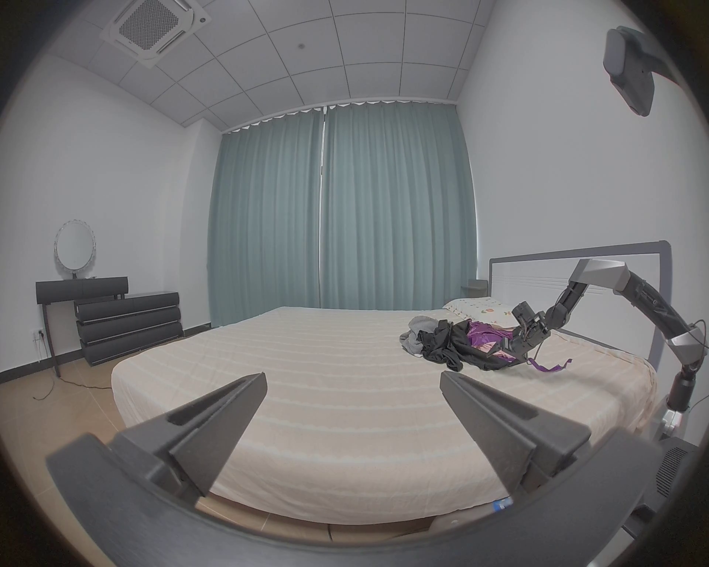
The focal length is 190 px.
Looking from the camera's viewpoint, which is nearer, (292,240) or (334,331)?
(334,331)

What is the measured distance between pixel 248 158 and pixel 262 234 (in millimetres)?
1129

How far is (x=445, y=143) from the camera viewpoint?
1.757 metres

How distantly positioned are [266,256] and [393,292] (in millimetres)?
1475

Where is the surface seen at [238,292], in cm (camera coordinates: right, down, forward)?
(-143.2, 11.6, 215.5)

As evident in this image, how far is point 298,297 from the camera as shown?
204.8 cm

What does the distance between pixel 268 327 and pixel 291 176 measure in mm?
1779

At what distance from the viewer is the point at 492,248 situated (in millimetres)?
1515

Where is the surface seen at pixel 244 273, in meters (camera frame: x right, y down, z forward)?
(-1.321, -0.120, 2.124)

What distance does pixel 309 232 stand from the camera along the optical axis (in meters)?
1.992

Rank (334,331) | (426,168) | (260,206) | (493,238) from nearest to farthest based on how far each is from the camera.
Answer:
(334,331), (493,238), (426,168), (260,206)

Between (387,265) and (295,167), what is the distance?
1559 mm

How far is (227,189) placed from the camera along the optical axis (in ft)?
6.923

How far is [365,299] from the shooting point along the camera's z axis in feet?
6.447

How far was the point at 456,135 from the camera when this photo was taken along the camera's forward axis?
1.724m

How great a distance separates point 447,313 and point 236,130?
356.3 centimetres

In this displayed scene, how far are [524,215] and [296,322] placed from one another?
1759 mm

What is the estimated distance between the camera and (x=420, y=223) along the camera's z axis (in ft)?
6.091

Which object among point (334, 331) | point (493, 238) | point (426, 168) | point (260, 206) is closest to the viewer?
point (334, 331)

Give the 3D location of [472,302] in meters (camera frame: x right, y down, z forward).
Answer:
(0.920, 0.146, 1.332)

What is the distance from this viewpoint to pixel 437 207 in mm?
1828

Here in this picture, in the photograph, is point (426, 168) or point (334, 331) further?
point (426, 168)

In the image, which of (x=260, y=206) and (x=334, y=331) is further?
(x=260, y=206)
